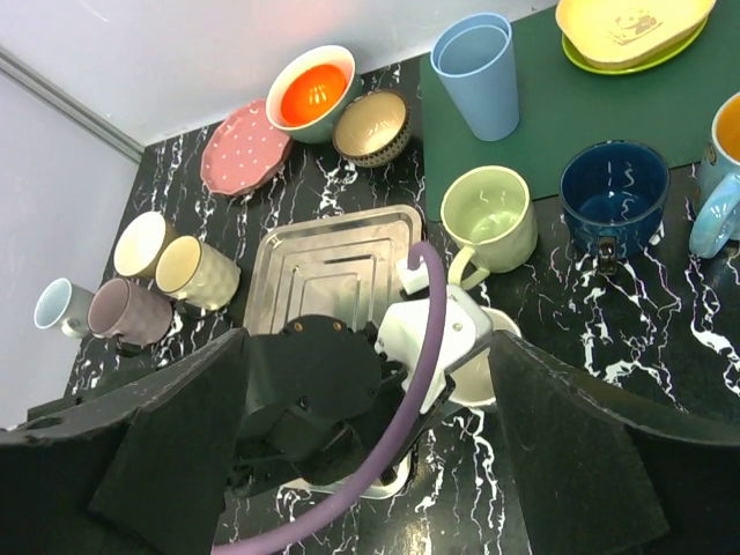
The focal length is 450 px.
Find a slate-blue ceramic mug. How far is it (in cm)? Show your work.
Pixel: (615, 184)
Edges: (577, 155), (651, 237)
Size in the image = √((651 − 577)² + (237 − 155)²) = 110 px
Actual size ≈ 10.3 cm
Distance from the camera = focal length × actual size ÷ size in the image = 450 × 10.3 ÷ 110 = 42.1 cm
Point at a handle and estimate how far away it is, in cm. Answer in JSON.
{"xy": [466, 253], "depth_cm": 44.4}
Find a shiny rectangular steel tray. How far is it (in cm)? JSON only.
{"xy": [330, 266], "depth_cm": 61.4}
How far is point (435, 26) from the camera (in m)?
0.662
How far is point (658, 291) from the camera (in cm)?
42.8
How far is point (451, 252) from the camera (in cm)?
54.2
